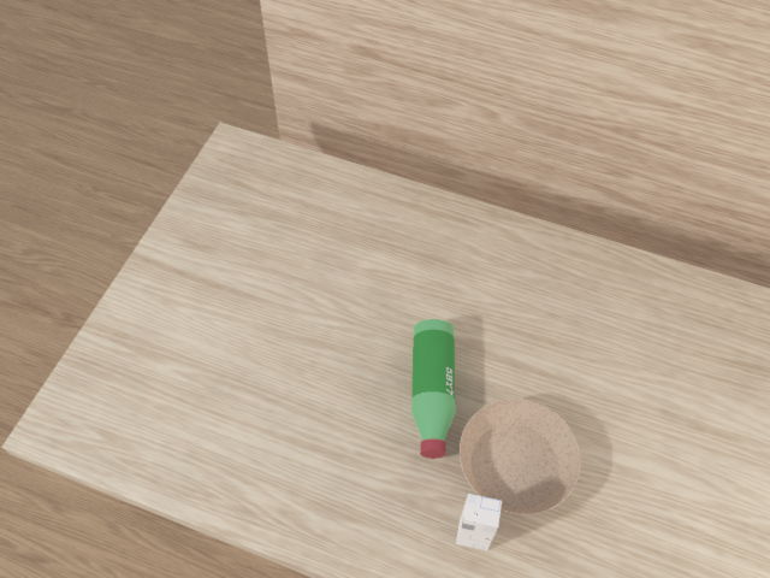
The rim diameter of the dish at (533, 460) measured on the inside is 13.7 cm.
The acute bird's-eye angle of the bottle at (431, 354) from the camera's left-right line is 88°.
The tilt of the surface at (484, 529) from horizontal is 89°.
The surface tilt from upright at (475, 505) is 90°.
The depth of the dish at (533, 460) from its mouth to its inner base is 3.7 cm.
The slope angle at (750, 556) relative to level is 0°.
